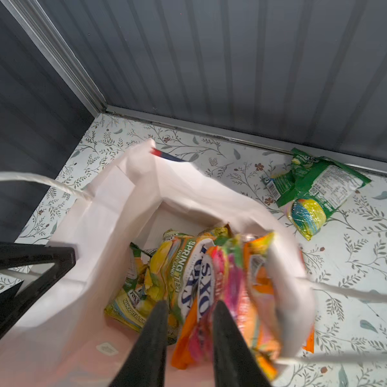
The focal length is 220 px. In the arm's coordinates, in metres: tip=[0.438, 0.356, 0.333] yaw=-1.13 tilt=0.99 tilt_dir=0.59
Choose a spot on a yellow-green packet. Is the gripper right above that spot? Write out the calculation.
Yellow-green packet: at (170, 264)
Where the gripper would land: (234, 318)
Error right in the image ≈ -0.077 m
Error up in the image ≈ 0.060 m
Image right, in the arm's axes = (cos(yaw), sin(yaw)) = (cos(-1.13), sin(-1.13)) = (0.427, -0.904)
Image up, in the arm's axes = (-sin(yaw), cos(yaw)) = (0.904, 0.427)
Move = error right × image right + error up × image up = -0.077 × (0.427, -0.904) + 0.060 × (0.904, 0.427) = (0.021, 0.095) m
New position = tip + move = (0.438, 0.356) + (0.021, 0.095) = (0.459, 0.451) m
Distance to move = √(0.021² + 0.095²) = 0.097 m
Lined up (within 0.02 m)? 0.097 ≥ 0.02, so no
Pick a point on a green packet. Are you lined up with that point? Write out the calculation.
Green packet: at (317, 184)
Where the gripper would land: (234, 318)
Error right in the image ≈ 0.159 m
Error up in the image ≈ 0.188 m
Image right, in the arm's axes = (cos(yaw), sin(yaw)) = (cos(-1.13), sin(-1.13)) = (0.427, -0.904)
Image up, in the arm's axes = (-sin(yaw), cos(yaw)) = (0.904, 0.427)
Move = error right × image right + error up × image up = 0.159 × (0.427, -0.904) + 0.188 × (0.904, 0.427) = (0.238, -0.063) m
New position = tip + move = (0.438, 0.356) + (0.238, -0.063) = (0.676, 0.293) m
Distance to move = √(0.238² + (-0.063)²) = 0.246 m
Lined up (within 0.02 m)? 0.246 ≥ 0.02, so no
